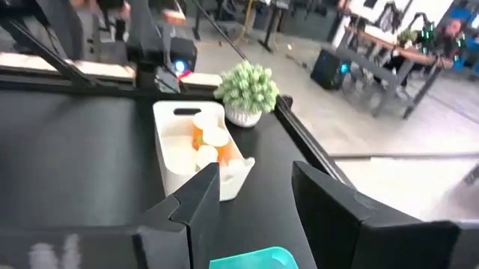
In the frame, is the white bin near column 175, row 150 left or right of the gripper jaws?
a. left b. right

a. left

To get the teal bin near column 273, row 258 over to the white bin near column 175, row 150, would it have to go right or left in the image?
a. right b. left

b. left

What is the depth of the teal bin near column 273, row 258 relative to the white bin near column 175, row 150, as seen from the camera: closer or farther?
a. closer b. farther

a. closer

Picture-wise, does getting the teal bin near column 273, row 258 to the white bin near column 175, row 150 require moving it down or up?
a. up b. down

a. up

